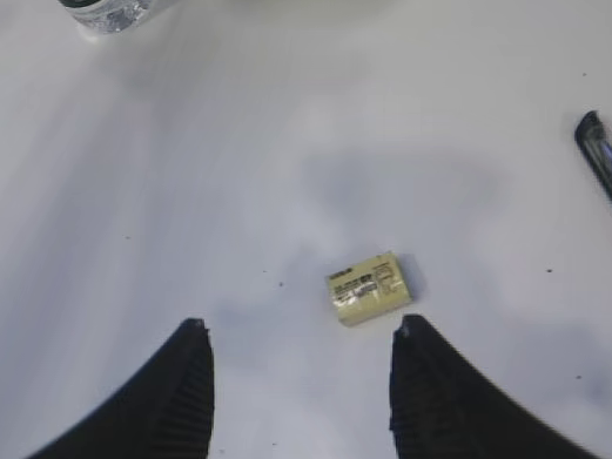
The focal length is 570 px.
> So how far away from us is the surface at x=431, y=116 in this picture? [mm] Roughly is fine. Just the number.
284
> What's the straight distance from the surface at x=49, y=265 over to the eraser near x=369, y=287? [mm] Roughly is fine. Just the number.
188
> Between the surface at x=162, y=78 and the eraser near x=369, y=287, which is nearer the lens?
eraser near x=369, y=287
> Relative to the camera, is the surface at x=556, y=13 nearer than the surface at x=116, y=196?
yep
> I'd like the distance from the camera to the surface at x=520, y=432. [mm] Roughly is fine. Just the number.
77
> Is the camera closer to the surface at x=49, y=265 than to the surface at x=551, y=282?
nope
